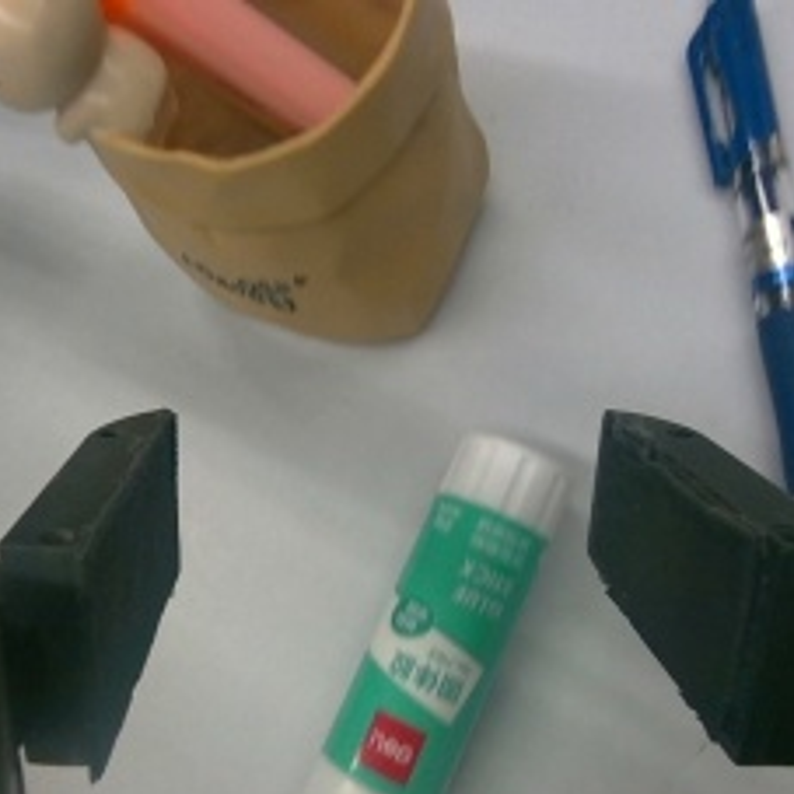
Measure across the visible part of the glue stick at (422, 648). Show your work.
Real size ~ 2.3 cm
Edge pixels: (379, 630), (491, 677)
Size in the image = sqrt((491 - 379)**2 + (677 - 630)**2) = 121 px
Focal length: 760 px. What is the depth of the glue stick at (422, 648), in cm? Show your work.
Distance = focal length * real size / size in the image = 760 * 2.3 / 121 = 14.4 cm
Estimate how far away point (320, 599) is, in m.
0.18
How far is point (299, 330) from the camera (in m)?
0.19
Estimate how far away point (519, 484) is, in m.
0.15
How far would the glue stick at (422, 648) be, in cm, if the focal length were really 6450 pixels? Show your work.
Distance = focal length * real size / size in the image = 6450 * 2.3 / 121 = 122.6 cm
